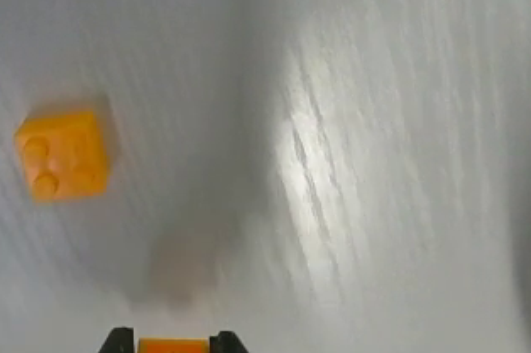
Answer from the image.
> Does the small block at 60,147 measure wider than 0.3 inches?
Yes.
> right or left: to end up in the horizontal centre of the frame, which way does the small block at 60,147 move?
Right.
